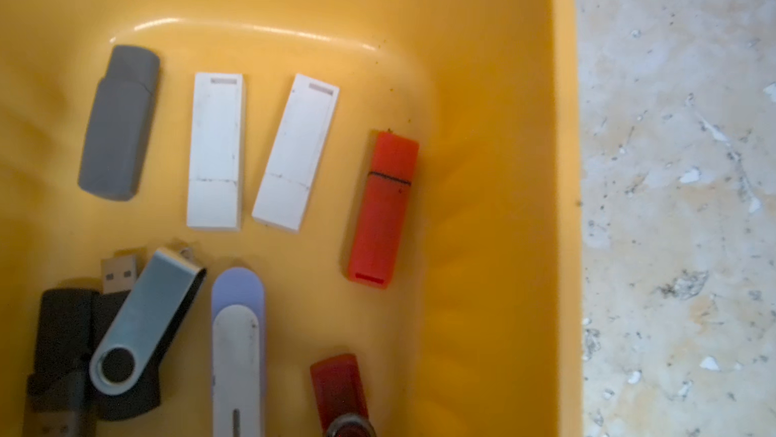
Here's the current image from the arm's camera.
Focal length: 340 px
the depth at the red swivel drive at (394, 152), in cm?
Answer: About 13.3 centimeters.
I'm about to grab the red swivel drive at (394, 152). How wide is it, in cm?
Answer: 1.7 centimeters, roughly.
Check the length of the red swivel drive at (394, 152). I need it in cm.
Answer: 5.6 centimeters end to end.
